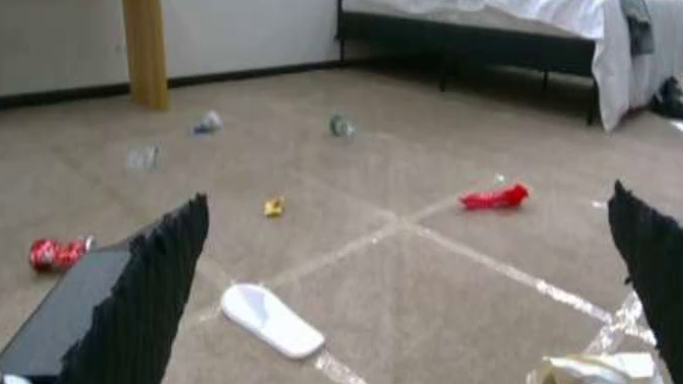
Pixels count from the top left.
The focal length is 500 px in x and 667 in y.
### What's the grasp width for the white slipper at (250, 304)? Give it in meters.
Somewhere near 0.084 m.

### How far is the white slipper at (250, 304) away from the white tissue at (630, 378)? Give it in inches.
Best guess: 29.0 in.

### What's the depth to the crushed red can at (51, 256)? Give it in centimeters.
I'd say 112.3 cm.

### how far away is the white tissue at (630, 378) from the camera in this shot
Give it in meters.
Estimated at 0.846 m.

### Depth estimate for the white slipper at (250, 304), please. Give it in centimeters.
I'd say 105.4 cm.

